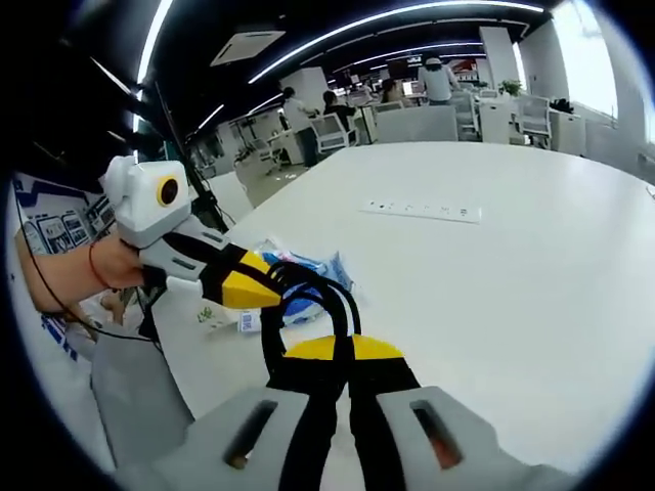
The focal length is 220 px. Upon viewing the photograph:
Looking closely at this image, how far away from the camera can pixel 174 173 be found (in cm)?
14.1

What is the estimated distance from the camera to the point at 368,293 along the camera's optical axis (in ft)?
1.07

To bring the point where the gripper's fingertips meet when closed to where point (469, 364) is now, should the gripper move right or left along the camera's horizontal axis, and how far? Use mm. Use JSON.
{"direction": "right", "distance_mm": 141}

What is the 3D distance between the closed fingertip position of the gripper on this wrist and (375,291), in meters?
0.20

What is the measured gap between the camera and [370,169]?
29.42 inches

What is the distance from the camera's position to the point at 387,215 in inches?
18.88

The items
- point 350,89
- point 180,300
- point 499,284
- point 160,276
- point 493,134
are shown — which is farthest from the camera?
point 350,89

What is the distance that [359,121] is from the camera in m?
3.34

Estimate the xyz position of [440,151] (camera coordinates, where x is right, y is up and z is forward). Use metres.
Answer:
(0.395, 0.338, 0.716)

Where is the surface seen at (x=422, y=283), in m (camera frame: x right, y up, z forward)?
(0.127, -0.066, 0.304)

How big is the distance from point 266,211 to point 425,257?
571 millimetres

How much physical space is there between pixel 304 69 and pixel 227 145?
281.3cm

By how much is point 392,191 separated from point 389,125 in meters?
0.67

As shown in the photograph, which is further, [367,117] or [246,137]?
[246,137]

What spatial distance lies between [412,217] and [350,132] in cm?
276.3

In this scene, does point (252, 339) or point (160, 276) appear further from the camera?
point (252, 339)

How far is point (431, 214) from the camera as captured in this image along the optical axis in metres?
0.43

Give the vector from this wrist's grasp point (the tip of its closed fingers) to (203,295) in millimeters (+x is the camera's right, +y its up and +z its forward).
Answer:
(-117, 12, 14)

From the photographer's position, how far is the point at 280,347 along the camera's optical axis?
16.2cm

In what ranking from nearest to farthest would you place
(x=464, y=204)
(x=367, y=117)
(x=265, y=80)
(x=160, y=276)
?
(x=160, y=276) → (x=464, y=204) → (x=367, y=117) → (x=265, y=80)

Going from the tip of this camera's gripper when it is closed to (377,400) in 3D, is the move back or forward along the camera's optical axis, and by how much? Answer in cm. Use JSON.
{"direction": "back", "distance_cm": 7.5}

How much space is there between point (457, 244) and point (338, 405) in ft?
1.03

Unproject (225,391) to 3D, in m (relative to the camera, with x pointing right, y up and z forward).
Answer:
(-0.172, -0.232, 0.236)

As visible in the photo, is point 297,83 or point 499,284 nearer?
point 499,284

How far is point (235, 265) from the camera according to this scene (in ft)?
0.56

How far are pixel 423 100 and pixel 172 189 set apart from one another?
3431mm

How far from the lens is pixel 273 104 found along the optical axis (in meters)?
4.69
